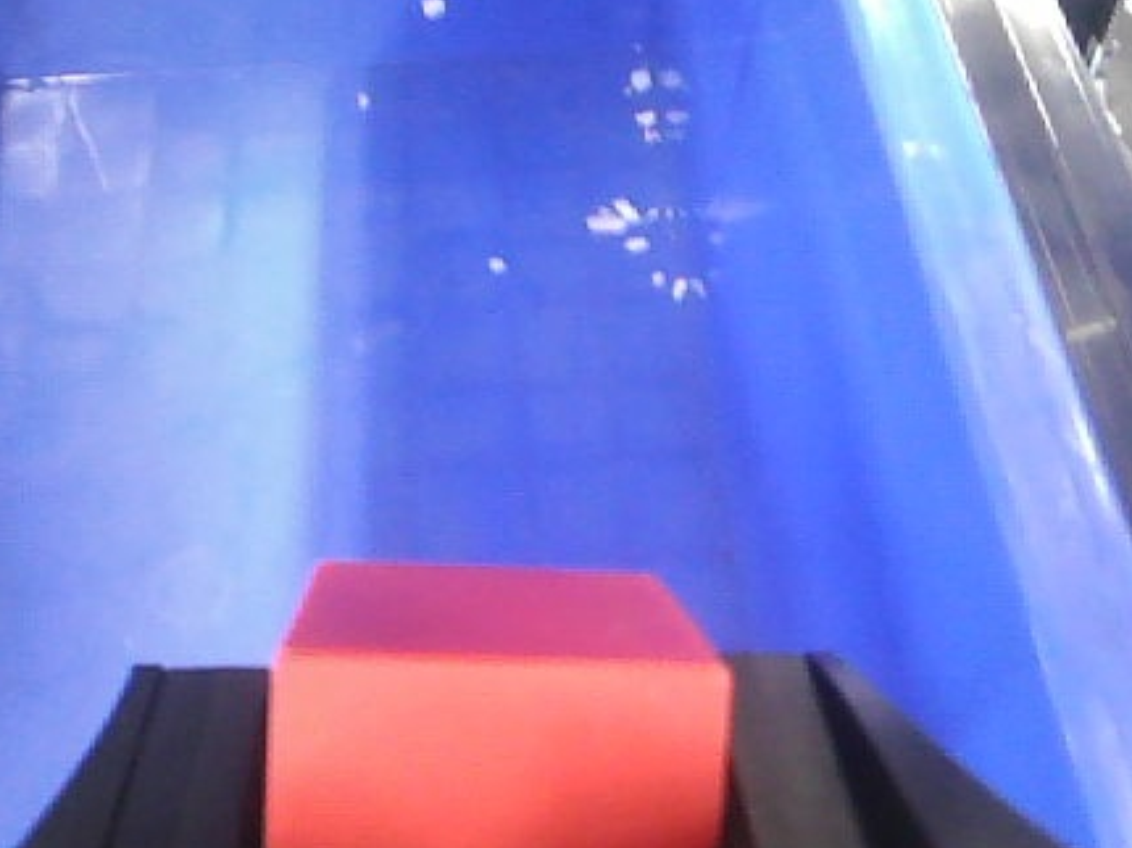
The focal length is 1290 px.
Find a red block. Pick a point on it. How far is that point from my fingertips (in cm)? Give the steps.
Where the fingertips would meet: at (490, 721), depth: about 12.0 cm
Red block: at (496, 767), depth: about 9.1 cm
Ahead = object depth - fingertip depth = 9.1 - 12.0 = -2.9 cm
Right of the fingertips: about 0.0 cm
Down from the fingertips: about -0.4 cm
Distance = sqrt(ahead^2 + right^2 + down^2) = sqrt((-2.9)^2 + 0.0^2 + (-0.4)^2) = 2.9 cm
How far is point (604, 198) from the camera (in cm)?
45.8
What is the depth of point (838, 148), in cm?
26.5
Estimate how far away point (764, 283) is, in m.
0.355
